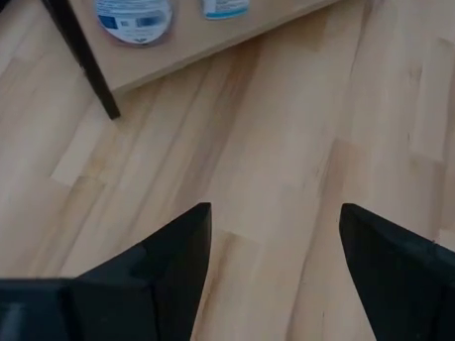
If a robot used the white bottle seen at (235, 3)'s position as its estimate of where the blue-capped bottle seen at (132, 5) is, which way would that estimate be off in the image, left or right?
right
Which side should I shove the blue-capped bottle seen at (132, 5) from, right or left, so it slides out of the frame across the closer side edge?
right
